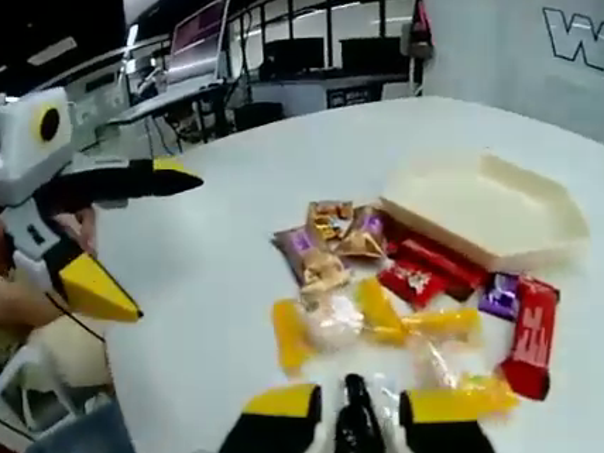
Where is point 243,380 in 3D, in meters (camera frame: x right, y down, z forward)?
(-0.037, 0.087, 0.152)

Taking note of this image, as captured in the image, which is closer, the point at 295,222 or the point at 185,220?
the point at 295,222

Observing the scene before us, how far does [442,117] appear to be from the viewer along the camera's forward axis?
66.7 cm

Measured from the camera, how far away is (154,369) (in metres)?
0.163

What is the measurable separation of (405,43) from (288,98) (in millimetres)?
1140

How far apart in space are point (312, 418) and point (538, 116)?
2.696 metres

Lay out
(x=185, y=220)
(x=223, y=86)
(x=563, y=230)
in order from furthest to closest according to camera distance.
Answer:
(x=223, y=86), (x=185, y=220), (x=563, y=230)

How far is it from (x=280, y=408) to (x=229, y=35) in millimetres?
6473

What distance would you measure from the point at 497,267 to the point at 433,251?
0.161ft

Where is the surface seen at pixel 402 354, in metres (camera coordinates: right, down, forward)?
(0.056, 0.074, 0.151)

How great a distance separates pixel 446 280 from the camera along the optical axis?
0.594 feet

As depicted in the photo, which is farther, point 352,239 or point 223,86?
point 223,86

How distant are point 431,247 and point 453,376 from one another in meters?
0.106

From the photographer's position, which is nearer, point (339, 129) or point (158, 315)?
point (158, 315)

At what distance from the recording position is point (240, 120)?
8.672 feet

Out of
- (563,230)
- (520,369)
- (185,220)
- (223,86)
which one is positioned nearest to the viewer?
(520,369)

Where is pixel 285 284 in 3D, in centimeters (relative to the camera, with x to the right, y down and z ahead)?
(-1.3, 4.3, 21.7)

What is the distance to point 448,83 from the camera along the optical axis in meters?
2.154

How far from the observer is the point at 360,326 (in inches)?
6.39

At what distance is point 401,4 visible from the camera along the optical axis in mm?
2620

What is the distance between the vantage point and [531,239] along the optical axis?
0.210 m

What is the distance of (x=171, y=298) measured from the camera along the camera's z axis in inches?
8.65

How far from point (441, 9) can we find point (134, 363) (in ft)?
9.476
